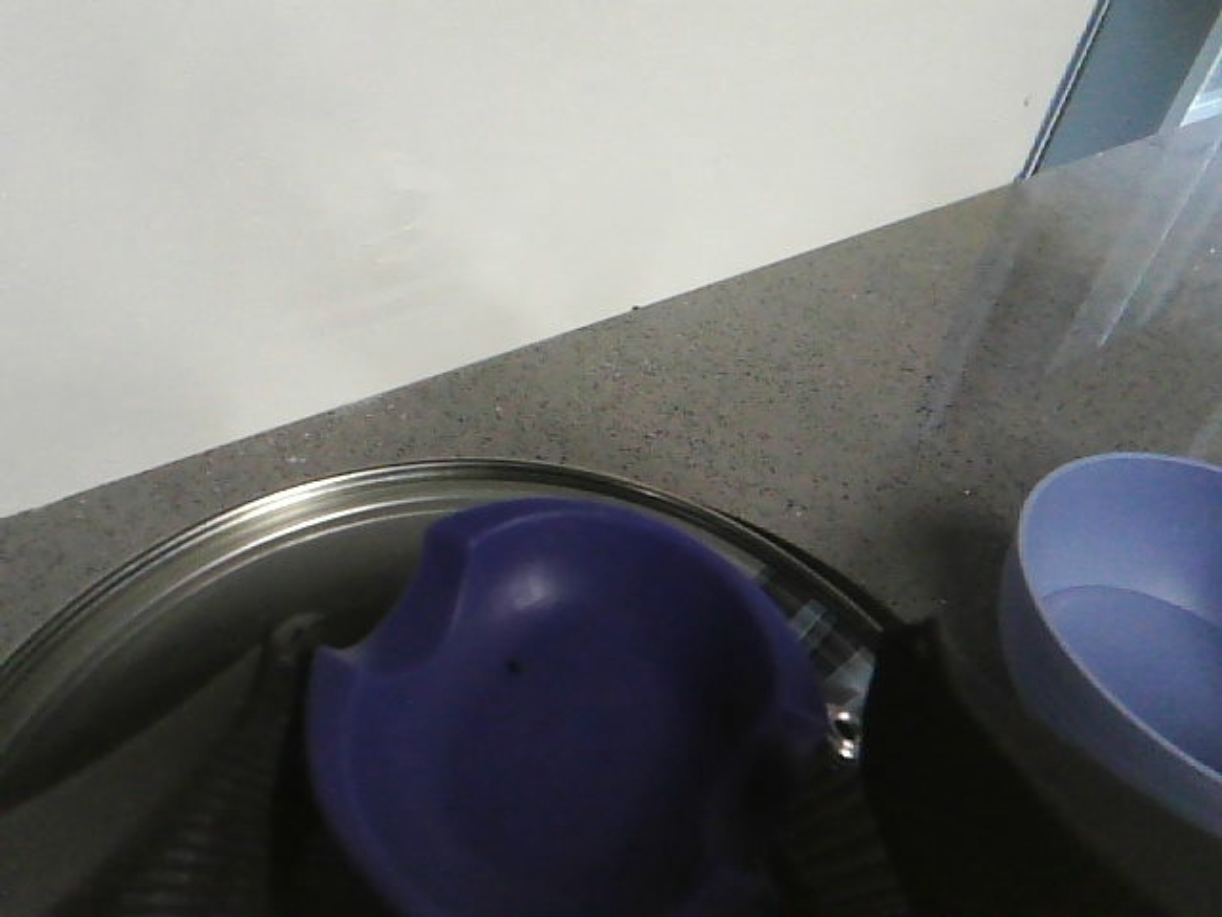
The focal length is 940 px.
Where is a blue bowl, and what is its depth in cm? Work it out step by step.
Location: (569, 730)
Edge pixels: (308, 707), (823, 707)
Apparent size = 823 - 308 = 515 px
Actual size ≈ 5.9 cm
Distance = focal length · actual size / apparent size = 940 · 5.9 / 515 = 10.8 cm
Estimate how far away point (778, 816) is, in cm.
10.7
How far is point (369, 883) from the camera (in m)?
0.093
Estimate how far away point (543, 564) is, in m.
0.125
